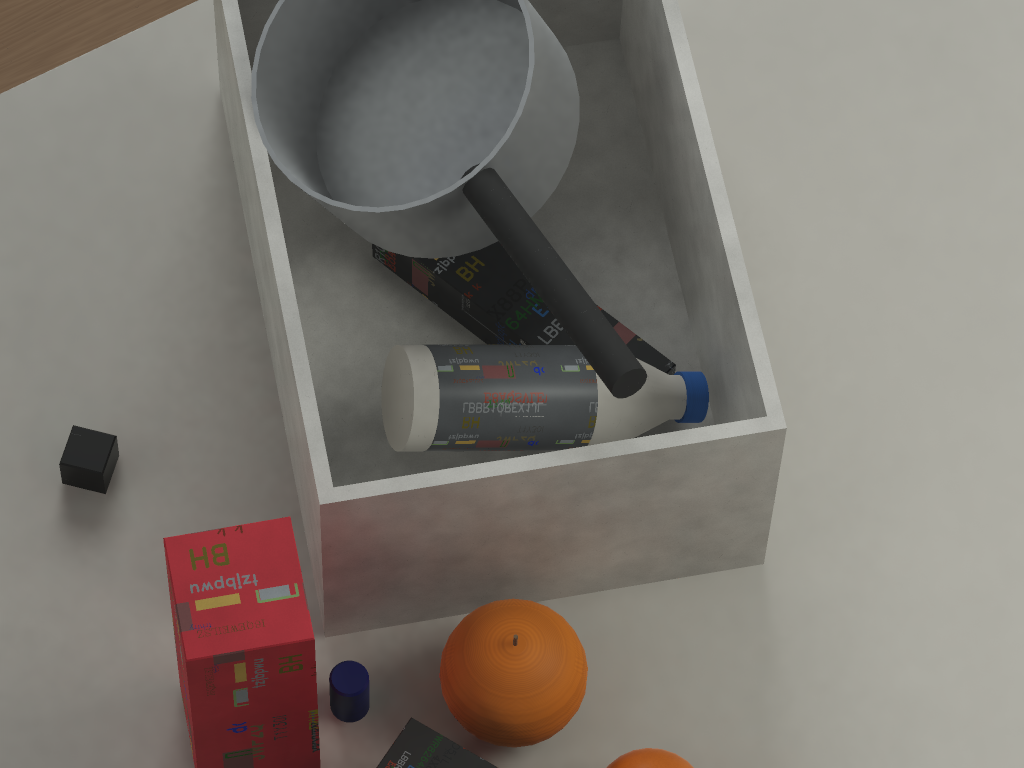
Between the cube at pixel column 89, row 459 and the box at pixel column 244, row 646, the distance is 0.9 ft.
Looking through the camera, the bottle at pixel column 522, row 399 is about 7.8 ft away.
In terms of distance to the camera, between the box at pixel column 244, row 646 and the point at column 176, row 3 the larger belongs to the point at column 176, row 3.
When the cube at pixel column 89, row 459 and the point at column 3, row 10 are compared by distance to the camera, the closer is the cube at pixel column 89, row 459.
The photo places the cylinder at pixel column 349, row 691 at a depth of 7.8 ft.
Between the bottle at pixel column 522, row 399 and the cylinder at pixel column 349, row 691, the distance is 0.6 ft.
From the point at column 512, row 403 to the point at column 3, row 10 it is 4.8 ft.
